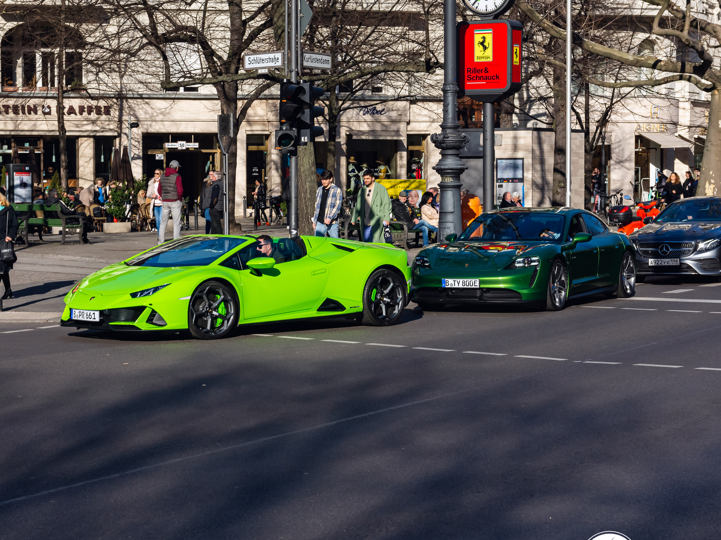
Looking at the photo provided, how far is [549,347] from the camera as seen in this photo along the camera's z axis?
11907 mm

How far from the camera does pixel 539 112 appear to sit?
48.9m

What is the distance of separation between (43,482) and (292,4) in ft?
42.8

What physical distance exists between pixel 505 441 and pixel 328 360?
388 centimetres

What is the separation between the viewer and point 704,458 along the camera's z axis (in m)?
6.94

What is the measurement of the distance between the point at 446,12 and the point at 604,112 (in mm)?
27300

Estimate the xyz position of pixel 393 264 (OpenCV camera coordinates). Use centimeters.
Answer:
(41, -6, 1426)

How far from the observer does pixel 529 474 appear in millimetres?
6525

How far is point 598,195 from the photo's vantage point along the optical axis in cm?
4459

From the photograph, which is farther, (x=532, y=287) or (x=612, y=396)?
(x=532, y=287)

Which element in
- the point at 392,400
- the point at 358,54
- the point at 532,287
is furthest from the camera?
the point at 358,54

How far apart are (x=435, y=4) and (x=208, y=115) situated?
13.1 metres

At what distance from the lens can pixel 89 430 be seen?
305 inches

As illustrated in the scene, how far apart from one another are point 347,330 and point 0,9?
2427cm

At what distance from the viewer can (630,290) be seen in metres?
17.3

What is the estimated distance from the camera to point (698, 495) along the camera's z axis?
607 cm

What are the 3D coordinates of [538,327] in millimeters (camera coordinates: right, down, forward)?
(2115, 683, 13726)

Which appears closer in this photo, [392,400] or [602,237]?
[392,400]

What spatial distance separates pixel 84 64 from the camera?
38273 millimetres

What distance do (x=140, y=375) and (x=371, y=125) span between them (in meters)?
37.1

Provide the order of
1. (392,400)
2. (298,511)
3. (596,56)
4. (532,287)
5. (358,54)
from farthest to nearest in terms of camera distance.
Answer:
1. (596,56)
2. (358,54)
3. (532,287)
4. (392,400)
5. (298,511)

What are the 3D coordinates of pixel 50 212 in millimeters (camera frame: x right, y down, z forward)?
(-8036, -1482, 29675)
